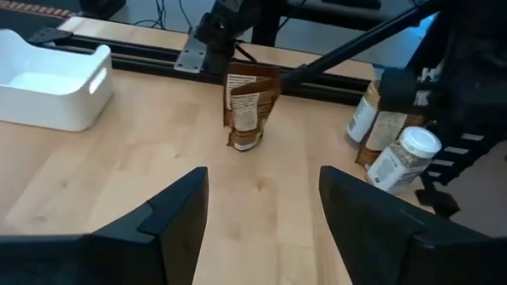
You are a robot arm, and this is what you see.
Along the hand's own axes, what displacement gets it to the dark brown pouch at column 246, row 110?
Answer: Right 4 millimeters, down 46 millimeters and forward 281 millimeters.
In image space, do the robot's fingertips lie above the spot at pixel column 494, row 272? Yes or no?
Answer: Yes.
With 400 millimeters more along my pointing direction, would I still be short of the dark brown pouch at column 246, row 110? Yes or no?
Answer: No.
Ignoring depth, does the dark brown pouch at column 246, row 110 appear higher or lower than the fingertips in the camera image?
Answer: Higher.
